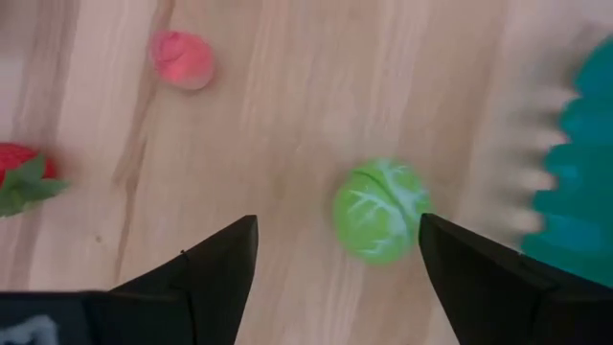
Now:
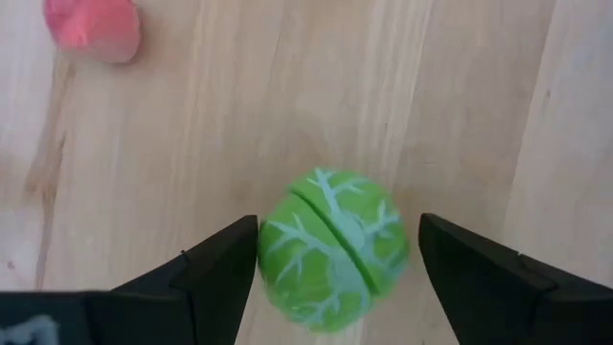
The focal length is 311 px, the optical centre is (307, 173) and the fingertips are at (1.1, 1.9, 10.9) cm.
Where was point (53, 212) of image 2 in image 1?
[134, 199]
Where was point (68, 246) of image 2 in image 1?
[145, 225]
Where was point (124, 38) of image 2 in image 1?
[205, 74]
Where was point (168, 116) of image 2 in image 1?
[228, 128]
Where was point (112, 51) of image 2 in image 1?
[195, 81]
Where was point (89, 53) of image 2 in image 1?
[180, 84]
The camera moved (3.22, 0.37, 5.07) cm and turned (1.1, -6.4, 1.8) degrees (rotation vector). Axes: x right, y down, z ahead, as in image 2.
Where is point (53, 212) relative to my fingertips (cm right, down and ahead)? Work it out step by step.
Match in image 1: (134, 199)
Lens distortion: small
Without the rotation = (134, 199) rotated by (-1.1, 6.4, -1.8) degrees = (178, 208)
Disparity in x = 178 - 53 = 125 px
Pixels from centre = 178 - 307 = -129 px
Depth = (focal length * move right - pixels from centre * move ahead) / disparity = (311 * 3.22 - (-129) * 5.07) / 125 = (1001.42 - (-654.03)) / 125 = 1655.45 / 125 = 13.2 cm
Right of the camera ≈ -11.0 cm
Down from the camera ≈ 1.6 cm
From the fingertips = (right, down, depth) - fingertips = (-11.0, 1.6, 13.2) - (1.1, 1.9, 10.9) = (-12.1, -0.3, 2.3) cm
Would closing now pinch that exact spot? no
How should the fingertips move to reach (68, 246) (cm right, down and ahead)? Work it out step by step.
Match in image 1: (145, 225)
Lens distortion: small
Without the rotation = (145, 225) rotated by (-1.1, 6.4, -1.8) degrees = (188, 233)
Disparity in x = 188 - 68 = 120 px
Pixels from centre = 188 - 307 = -119 px
Depth = (focal length * move right - pixels from centre * move ahead) / disparity = (311 * 3.22 - (-119) * 5.07) / 120 = (1001.42 - (-603.33)) / 120 = 1604.75 / 120 = 13.4 cm
Right of the camera ≈ -10.5 cm
Down from the camera ≈ 3.2 cm
From the fingertips = (right, down, depth) - fingertips = (-10.5, 3.2, 13.4) - (1.1, 1.9, 10.9) = (-11.6, 1.3, 2.5) cm
Would closing now pinch that exact spot? no
